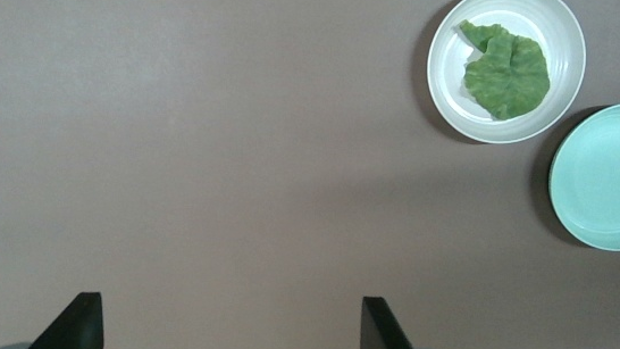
In reality, the lettuce is 4 in wide.
The depth at the beige plate is 22 in.
